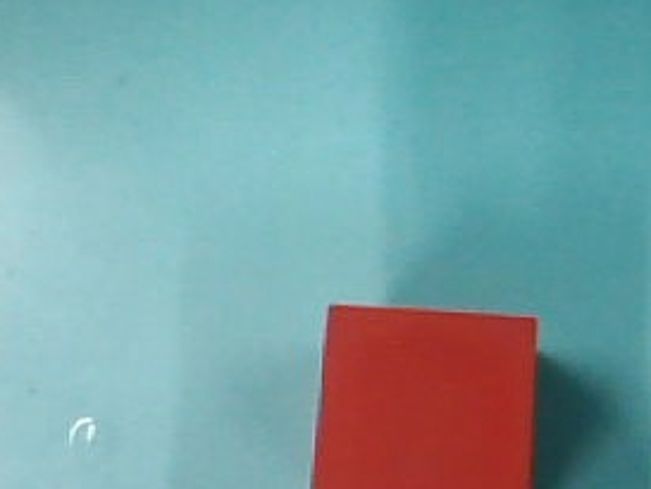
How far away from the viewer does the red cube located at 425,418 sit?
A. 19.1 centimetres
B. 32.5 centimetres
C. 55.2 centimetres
A
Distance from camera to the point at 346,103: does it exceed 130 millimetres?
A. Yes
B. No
A
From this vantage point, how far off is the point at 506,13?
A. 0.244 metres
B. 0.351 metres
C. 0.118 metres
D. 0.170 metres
A
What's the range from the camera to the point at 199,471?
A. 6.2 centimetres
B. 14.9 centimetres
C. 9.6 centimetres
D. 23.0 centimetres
D
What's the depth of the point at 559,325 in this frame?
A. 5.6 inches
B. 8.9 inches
B
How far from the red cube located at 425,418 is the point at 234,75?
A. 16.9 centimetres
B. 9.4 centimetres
B
